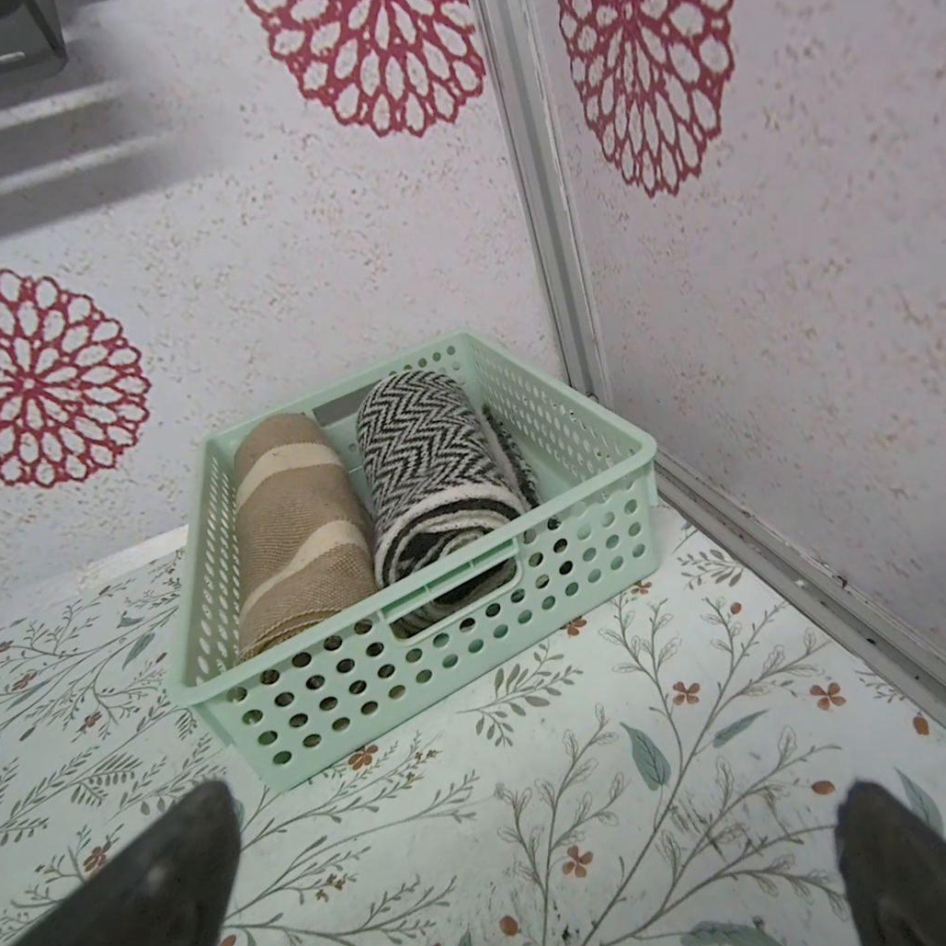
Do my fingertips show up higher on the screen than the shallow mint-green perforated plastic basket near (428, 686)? no
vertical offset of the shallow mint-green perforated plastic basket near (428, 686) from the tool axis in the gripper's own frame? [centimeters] down 14.9
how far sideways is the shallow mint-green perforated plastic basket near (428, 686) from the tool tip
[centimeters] left 6.1
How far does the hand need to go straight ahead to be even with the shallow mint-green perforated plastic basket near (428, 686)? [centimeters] 17.8
